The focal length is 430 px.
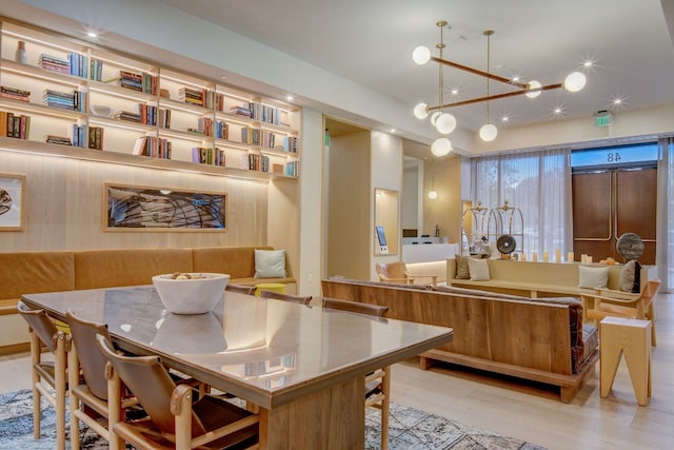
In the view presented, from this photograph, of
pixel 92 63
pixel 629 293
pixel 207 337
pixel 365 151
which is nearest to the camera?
pixel 207 337

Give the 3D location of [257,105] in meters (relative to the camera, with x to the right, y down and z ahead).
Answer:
(-1.06, -1.59, 5.79)

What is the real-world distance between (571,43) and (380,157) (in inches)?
131

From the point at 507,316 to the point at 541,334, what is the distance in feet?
0.84

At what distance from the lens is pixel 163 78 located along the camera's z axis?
199 inches

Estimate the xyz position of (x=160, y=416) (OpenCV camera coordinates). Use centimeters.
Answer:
(-57, 62, 140)

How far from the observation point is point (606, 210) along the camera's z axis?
9141 mm

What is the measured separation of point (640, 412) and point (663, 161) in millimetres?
7293

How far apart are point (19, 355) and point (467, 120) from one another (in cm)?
810

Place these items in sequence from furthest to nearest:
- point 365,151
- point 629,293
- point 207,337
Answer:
point 365,151 > point 629,293 > point 207,337

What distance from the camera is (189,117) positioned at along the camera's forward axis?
5.44 m

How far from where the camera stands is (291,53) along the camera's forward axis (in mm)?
5574

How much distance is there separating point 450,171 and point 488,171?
3.10ft

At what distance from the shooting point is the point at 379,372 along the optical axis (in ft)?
6.91

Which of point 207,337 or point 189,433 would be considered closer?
point 189,433

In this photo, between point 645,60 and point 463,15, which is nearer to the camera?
point 463,15

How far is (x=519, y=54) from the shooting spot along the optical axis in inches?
217

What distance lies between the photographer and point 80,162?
471 centimetres

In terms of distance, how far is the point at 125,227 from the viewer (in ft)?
16.6

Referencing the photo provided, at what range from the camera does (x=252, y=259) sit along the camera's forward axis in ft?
20.2

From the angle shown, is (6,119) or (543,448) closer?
(543,448)

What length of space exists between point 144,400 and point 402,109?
23.0 ft

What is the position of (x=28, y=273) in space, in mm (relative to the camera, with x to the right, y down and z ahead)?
(-2998, 472, 4223)
